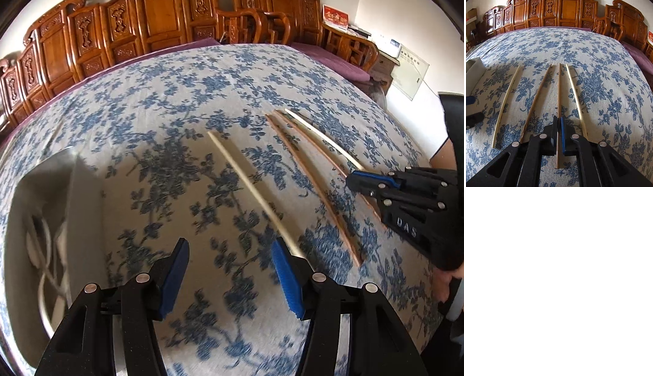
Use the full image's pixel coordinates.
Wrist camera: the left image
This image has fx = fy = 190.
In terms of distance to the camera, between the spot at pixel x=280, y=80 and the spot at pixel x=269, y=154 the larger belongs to the spot at pixel x=280, y=80.
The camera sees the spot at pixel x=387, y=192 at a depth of 11 cm.
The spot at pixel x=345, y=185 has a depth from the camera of 18 cm.
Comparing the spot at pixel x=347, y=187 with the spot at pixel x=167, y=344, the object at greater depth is the spot at pixel x=347, y=187.
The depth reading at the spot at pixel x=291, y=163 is 19 cm.
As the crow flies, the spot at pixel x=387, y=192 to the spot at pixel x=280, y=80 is 29 cm.
